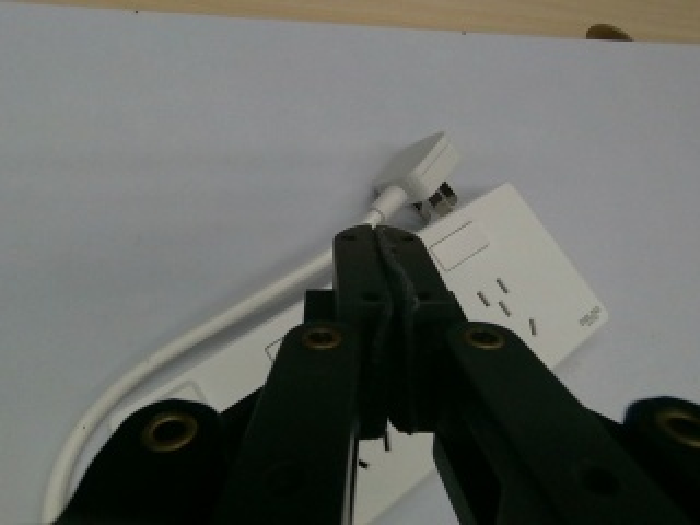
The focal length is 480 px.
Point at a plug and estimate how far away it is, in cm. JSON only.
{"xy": [421, 169], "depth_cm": 22.0}
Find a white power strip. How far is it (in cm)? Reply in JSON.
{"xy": [519, 289], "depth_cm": 22.3}
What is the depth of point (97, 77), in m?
0.24
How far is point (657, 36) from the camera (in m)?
0.37
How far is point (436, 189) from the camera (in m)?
0.22
